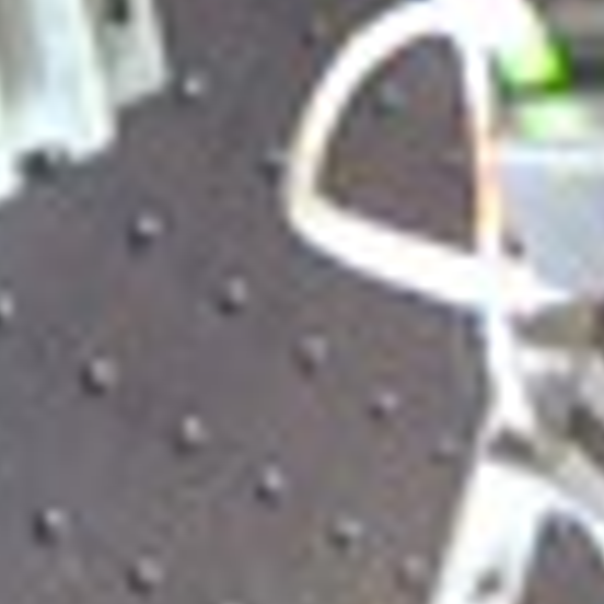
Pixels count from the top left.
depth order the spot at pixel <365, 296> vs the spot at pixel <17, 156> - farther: The spot at pixel <365, 296>
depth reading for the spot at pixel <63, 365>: 0.242 m
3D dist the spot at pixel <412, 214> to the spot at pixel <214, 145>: 0.059 m
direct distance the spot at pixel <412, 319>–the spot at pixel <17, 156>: 0.108 m
